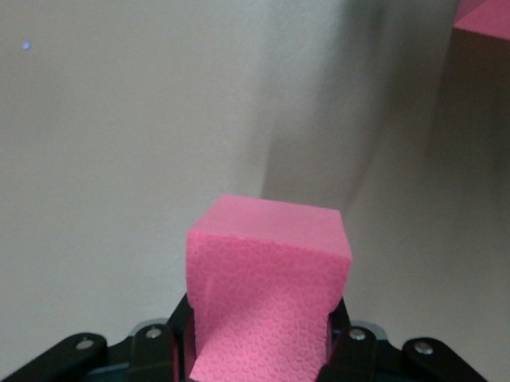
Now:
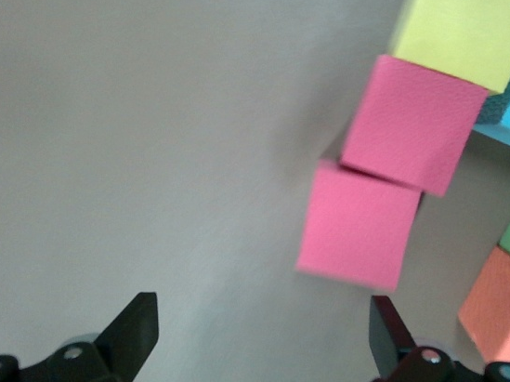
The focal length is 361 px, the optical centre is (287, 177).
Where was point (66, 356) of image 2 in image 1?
on the gripper
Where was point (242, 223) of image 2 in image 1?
[365, 110]
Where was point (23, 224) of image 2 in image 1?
[107, 160]
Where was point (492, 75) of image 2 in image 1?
out of view
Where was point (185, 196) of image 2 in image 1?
[297, 91]
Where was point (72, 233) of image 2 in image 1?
[168, 160]
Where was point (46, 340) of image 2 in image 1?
[145, 297]
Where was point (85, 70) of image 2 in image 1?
out of view
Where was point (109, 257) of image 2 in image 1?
[214, 180]
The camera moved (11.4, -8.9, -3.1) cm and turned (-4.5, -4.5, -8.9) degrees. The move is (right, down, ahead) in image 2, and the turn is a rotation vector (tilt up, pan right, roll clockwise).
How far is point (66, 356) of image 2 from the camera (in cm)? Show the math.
Same point in image 1: it moves with the camera, so can't triangulate
Estimated depth ≈ 10.2 cm
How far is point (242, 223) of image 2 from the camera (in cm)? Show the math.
Same point in image 1: (365, 110)
Lens distortion: small
Corrected for the turn = (365, 110) rotated by (4.5, 4.5, 8.9) degrees = (409, 94)
Shift in x = 409 - 242 = 167 px
Pixels from centre = 409 - 287 = 122 px
Depth = (focal length × move right - pixels from centre × move ahead) / shift = (361 × 11.4 - 122 × (-3.1)) / 167 = (4115.4 - (-378.2)) / 167 = 4493.6 / 167 = 26.9 cm
